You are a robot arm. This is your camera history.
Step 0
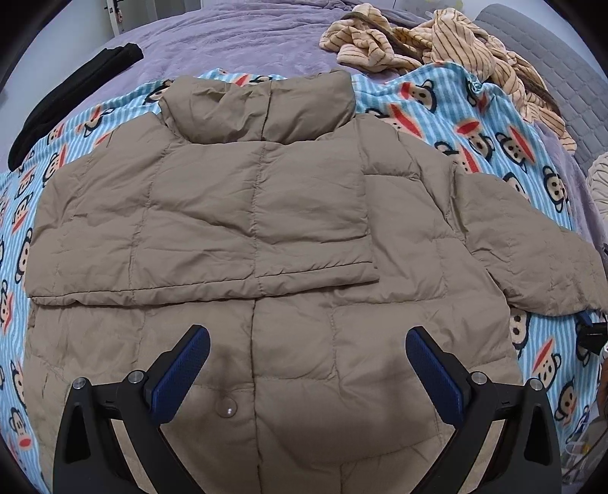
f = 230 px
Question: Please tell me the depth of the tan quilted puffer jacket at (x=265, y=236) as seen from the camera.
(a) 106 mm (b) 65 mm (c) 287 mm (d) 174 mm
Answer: (d) 174 mm

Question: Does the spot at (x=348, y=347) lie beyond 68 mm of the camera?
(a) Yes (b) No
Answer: (a) Yes

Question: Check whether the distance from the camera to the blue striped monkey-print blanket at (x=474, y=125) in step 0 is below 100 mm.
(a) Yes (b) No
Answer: (b) No

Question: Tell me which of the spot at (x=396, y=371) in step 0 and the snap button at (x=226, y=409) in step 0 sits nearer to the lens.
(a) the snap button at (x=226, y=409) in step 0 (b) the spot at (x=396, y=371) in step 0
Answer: (a) the snap button at (x=226, y=409) in step 0

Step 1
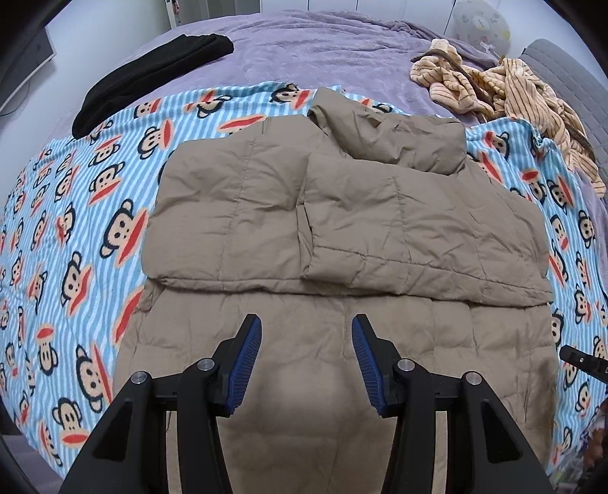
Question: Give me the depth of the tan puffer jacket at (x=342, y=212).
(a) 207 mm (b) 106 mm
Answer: (a) 207 mm

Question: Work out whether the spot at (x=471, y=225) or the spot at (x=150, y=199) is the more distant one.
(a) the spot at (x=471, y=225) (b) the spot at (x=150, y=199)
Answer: (b) the spot at (x=150, y=199)

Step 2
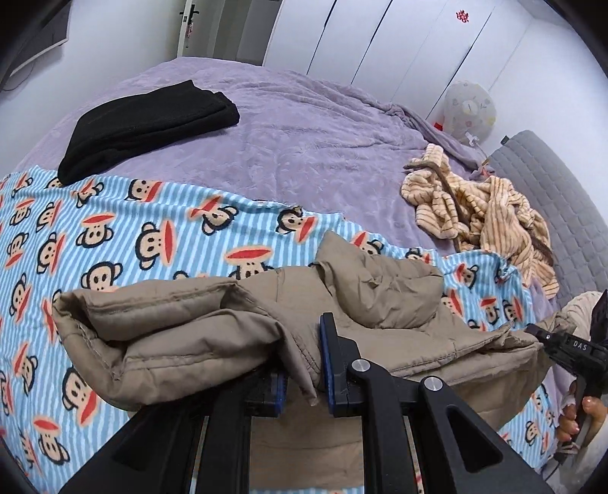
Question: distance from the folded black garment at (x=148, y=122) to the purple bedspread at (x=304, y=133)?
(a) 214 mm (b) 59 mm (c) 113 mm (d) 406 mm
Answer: (d) 406 mm

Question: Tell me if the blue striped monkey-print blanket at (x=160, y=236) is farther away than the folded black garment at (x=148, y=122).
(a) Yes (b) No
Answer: (b) No

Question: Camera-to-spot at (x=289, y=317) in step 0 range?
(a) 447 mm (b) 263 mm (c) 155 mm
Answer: (c) 155 mm

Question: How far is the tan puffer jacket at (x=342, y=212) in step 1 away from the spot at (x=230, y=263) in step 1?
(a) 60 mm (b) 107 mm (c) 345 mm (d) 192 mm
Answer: (b) 107 mm

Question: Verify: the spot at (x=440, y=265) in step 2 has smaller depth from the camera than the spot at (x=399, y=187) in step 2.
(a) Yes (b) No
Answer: (a) Yes

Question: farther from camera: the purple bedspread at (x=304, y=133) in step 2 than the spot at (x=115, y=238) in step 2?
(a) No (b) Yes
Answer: (b) Yes

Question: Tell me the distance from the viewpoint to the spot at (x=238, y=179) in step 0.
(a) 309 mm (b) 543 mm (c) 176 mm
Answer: (c) 176 mm

